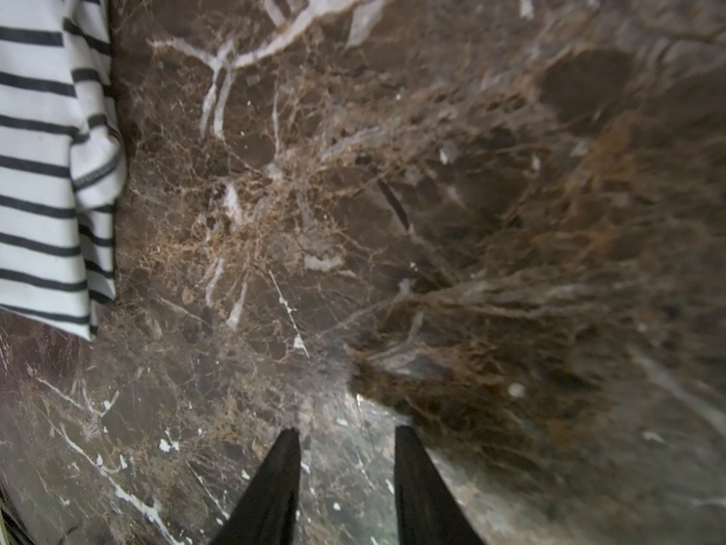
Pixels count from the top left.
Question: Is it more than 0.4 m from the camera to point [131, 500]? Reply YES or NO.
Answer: NO.

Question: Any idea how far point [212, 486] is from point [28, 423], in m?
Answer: 0.283 m.

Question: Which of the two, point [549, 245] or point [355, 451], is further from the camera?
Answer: Point [355, 451].

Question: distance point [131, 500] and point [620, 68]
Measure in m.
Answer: 0.323 m.

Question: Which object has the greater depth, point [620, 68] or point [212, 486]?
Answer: Point [212, 486].

